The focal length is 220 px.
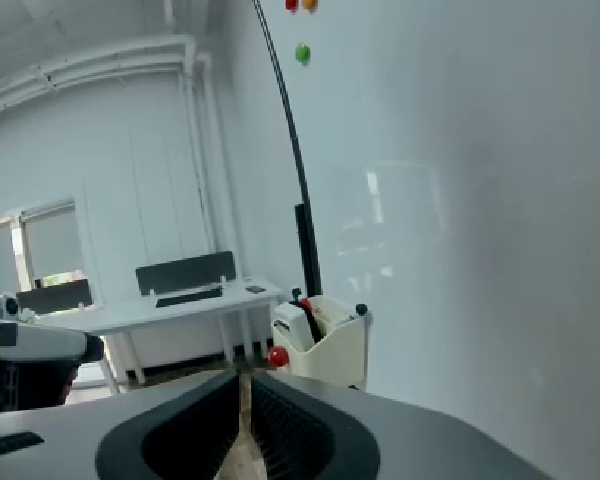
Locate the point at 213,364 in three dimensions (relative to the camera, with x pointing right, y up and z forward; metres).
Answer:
(-0.763, -1.163, 1.745)

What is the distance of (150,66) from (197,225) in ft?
5.264

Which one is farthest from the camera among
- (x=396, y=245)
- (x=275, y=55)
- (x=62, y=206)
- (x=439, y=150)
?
(x=62, y=206)

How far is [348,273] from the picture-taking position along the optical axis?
325 millimetres

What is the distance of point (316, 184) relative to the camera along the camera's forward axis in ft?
1.183

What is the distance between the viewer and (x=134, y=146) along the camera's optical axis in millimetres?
1545

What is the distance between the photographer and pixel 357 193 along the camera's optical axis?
282 mm

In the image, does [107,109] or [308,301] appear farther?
[107,109]

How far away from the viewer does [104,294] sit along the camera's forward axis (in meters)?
1.386

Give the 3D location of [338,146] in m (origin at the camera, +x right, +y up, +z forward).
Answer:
(0.054, 0.126, 0.295)

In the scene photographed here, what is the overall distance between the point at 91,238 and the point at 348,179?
2.110 meters

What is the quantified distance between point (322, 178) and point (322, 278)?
0.169m

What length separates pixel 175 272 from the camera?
1600 millimetres

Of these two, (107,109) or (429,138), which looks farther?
(107,109)

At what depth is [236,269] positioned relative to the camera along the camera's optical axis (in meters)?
1.907

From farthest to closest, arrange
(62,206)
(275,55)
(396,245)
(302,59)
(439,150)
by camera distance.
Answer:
(62,206), (275,55), (302,59), (396,245), (439,150)

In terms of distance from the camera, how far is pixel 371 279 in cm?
28.3

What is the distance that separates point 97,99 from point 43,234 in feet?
4.634

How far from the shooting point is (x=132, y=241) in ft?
5.034

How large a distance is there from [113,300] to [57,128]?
1.768 metres

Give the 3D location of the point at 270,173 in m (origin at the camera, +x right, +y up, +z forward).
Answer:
(-0.195, 0.465, 1.522)

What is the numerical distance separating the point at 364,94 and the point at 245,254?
182.4 centimetres

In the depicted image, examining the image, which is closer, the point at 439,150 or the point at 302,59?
the point at 439,150
